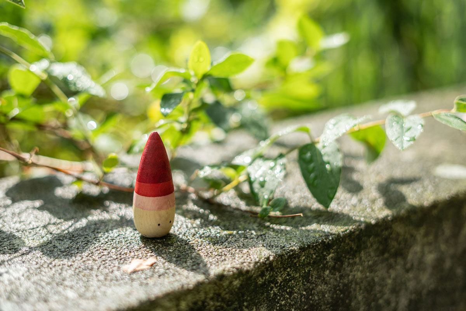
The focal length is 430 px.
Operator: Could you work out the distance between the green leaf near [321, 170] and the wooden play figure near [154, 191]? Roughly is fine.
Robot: 10cm.
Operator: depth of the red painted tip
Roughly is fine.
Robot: 24cm.
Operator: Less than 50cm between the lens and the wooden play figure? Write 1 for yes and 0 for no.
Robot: 1
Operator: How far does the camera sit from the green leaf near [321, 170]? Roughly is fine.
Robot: 27cm.
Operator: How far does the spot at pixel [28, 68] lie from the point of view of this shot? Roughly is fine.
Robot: 29cm.
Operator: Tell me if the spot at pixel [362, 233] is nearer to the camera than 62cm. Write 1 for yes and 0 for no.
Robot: 1
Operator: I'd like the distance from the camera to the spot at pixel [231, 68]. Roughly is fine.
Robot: 28cm.
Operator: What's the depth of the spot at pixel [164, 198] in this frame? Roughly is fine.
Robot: 24cm.
